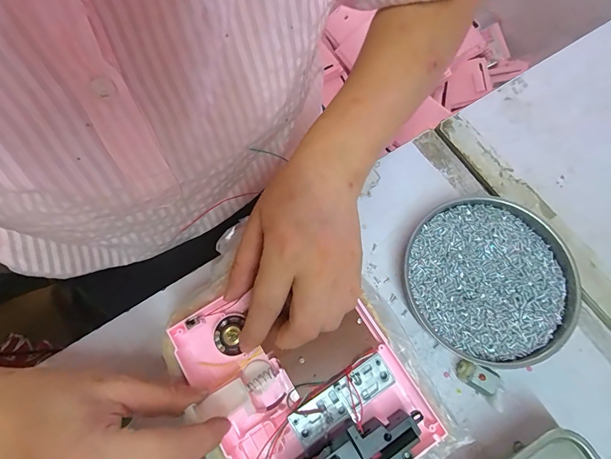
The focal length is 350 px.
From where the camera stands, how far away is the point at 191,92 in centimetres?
19.9

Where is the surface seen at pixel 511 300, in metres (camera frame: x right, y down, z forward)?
(0.169, 0.058, 0.285)

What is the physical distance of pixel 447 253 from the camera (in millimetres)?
296

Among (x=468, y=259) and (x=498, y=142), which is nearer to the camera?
(x=468, y=259)

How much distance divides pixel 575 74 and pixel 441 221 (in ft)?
0.771

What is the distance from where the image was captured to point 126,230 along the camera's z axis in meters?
0.265

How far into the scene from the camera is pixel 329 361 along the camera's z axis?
0.814ft

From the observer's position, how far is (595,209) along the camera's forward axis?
0.319 meters

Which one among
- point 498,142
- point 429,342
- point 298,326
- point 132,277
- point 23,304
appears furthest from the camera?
point 132,277

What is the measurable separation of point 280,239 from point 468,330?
0.574 feet

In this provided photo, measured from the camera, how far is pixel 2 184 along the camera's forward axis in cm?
17.8

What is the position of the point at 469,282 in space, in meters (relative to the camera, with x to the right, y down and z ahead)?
(0.138, 0.044, 0.292)

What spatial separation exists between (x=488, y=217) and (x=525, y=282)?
2.39 inches

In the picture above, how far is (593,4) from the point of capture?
2.830ft

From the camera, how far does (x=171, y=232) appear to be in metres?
0.296

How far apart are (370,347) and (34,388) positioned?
19.9 centimetres

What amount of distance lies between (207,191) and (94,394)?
0.150 m

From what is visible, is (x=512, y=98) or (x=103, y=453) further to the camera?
(x=512, y=98)

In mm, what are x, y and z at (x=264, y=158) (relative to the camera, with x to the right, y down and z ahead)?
(-37, -63, 307)

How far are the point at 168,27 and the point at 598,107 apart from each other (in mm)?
400

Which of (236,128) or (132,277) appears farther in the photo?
(132,277)

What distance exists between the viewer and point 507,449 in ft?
0.865

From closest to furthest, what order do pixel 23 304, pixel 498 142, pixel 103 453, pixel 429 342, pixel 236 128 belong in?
pixel 103 453, pixel 236 128, pixel 429 342, pixel 498 142, pixel 23 304
